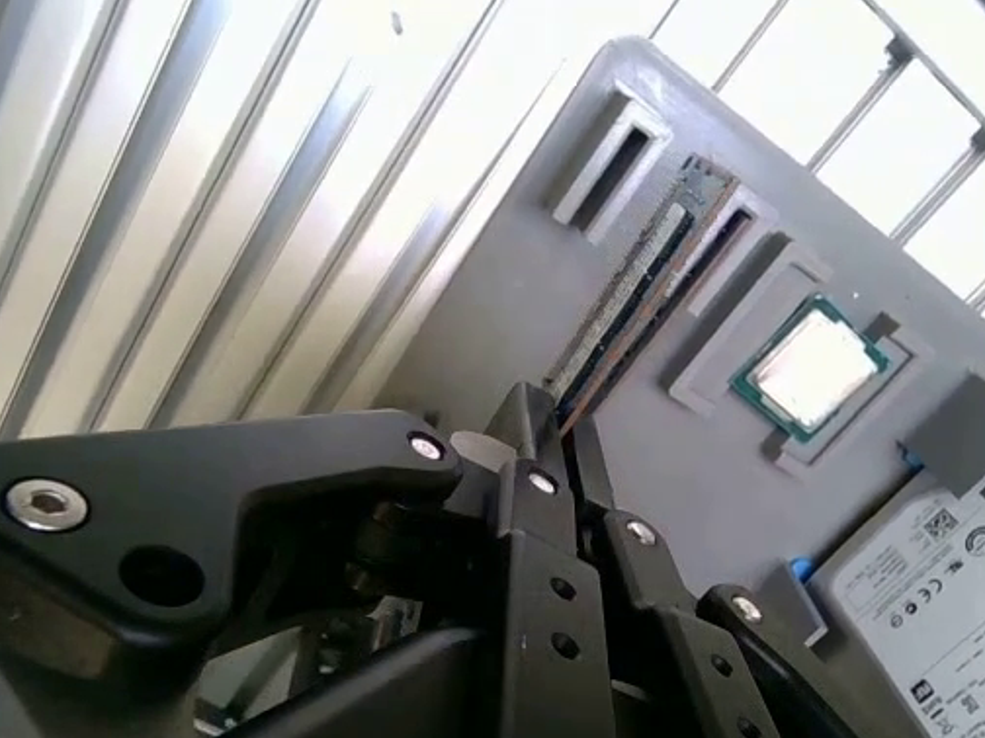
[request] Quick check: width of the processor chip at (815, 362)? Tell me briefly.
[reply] 3.6 cm
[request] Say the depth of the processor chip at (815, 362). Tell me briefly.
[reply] The processor chip at (815, 362) sits about 24.1 cm away.
